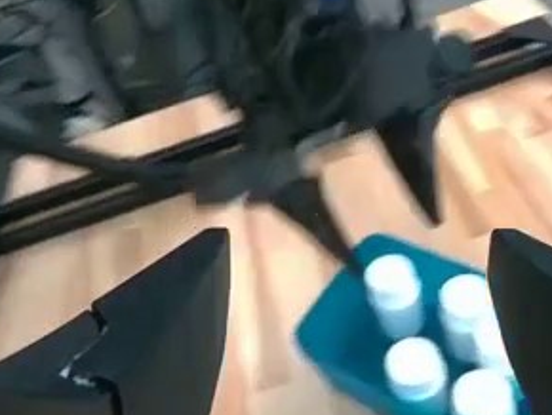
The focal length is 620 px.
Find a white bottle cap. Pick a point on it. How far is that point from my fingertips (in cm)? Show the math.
Where the fingertips would meet: at (374, 262), depth ~ 10.9 cm
White bottle cap: at (484, 400), depth ~ 40.7 cm
Forward = object depth - fingertip depth = 40.7 - 10.9 = 29.8 cm
Right of the fingertips ~ 10.1 cm
Down from the fingertips ~ 14.2 cm
Distance = sqrt(forward**2 + right**2 + down**2) = sqrt(29.8**2 + 10.1**2 + 14.2**2) = 34.5 cm
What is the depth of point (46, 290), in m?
0.681
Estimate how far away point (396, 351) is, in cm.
44.9
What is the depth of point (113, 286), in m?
0.662
